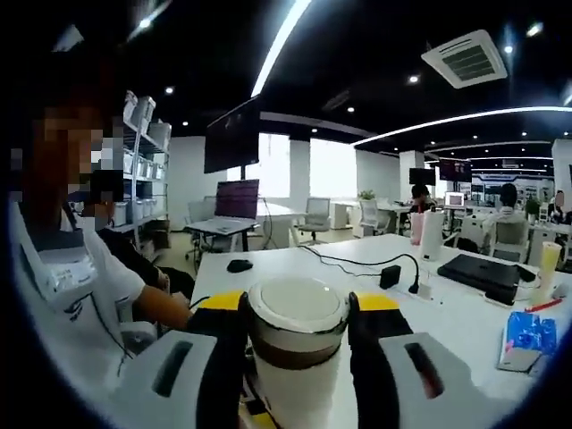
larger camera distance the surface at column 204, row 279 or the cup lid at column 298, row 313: The surface at column 204, row 279.
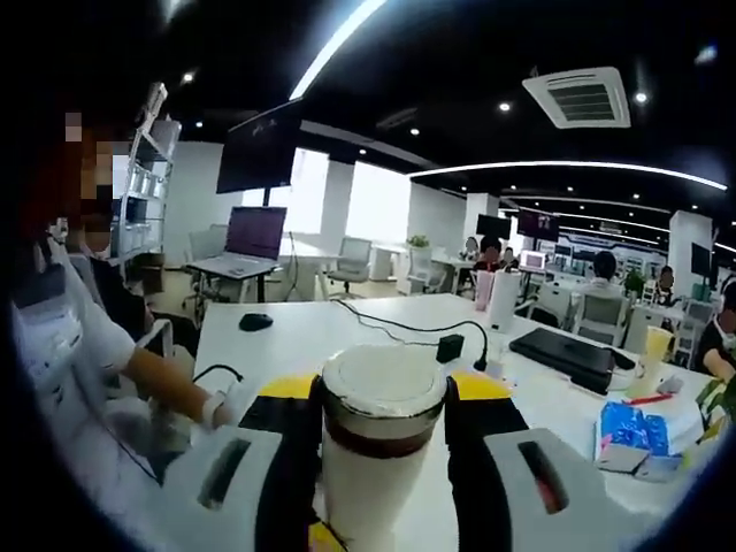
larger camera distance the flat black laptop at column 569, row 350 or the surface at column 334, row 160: The surface at column 334, row 160.
